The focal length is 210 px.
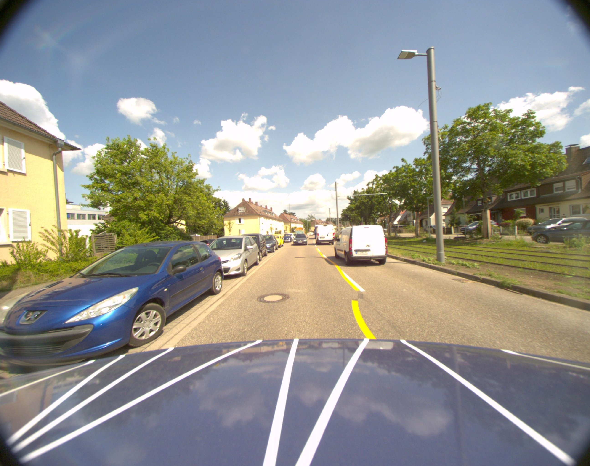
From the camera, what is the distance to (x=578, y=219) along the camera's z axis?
21332mm

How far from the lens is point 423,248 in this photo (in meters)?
17.2

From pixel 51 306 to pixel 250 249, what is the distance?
5.69 meters

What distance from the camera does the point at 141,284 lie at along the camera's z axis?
10.7 ft

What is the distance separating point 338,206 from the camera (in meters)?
35.5

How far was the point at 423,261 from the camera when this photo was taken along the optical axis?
34.5ft

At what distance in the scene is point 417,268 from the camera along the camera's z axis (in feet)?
28.9

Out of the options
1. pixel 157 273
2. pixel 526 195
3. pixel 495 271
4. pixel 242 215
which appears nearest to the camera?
pixel 157 273

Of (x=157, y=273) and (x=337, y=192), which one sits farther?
(x=337, y=192)

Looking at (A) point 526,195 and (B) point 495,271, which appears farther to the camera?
(A) point 526,195

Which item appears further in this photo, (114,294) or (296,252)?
(296,252)

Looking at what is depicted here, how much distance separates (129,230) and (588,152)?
46045 mm

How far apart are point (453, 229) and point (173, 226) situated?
125 ft

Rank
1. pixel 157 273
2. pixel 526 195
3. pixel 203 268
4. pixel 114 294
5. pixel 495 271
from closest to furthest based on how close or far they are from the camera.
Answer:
1. pixel 114 294
2. pixel 157 273
3. pixel 203 268
4. pixel 495 271
5. pixel 526 195

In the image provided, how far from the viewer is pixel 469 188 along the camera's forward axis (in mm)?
17487

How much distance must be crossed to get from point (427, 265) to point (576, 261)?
21.0ft

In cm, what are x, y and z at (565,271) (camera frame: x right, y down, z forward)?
(970, 136, 737)

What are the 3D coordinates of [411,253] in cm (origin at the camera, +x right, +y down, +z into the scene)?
(809, 143, 1437)

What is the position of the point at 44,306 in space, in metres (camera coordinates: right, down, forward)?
(-3.17, 0.93, 2.64)

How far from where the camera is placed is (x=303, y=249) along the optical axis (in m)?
21.2

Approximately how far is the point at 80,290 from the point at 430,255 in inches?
601

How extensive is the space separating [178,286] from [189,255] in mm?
1005

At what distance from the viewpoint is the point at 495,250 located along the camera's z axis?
44.4 ft
